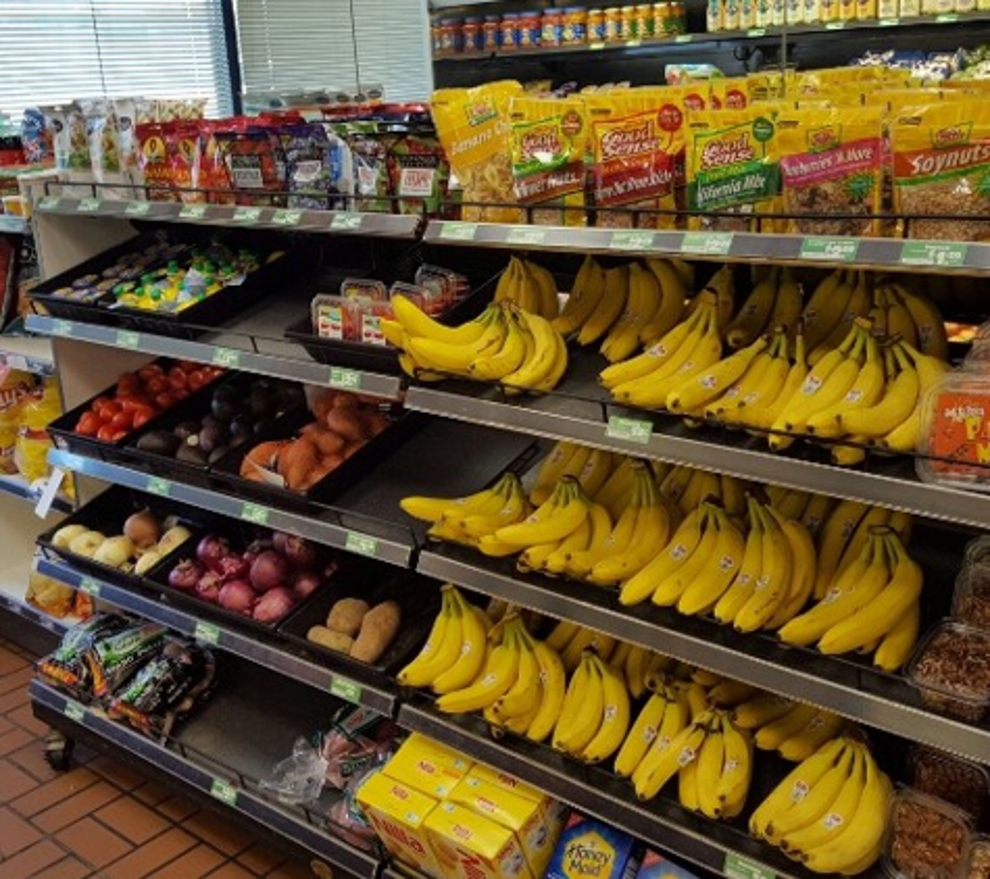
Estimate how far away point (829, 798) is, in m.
1.885
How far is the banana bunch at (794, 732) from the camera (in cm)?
210.4
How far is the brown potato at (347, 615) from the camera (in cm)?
269.5
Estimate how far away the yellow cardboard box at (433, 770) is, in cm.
246.1
